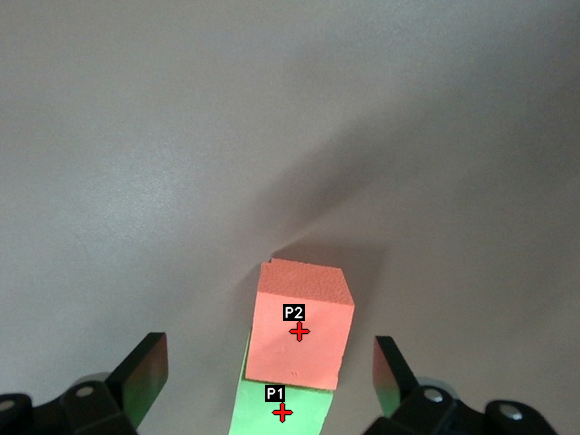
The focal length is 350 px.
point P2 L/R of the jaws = Right
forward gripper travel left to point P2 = 5 centimetres
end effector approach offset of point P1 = 6 centimetres
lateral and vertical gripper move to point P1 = Right: 0 centimetres; down: 7 centimetres
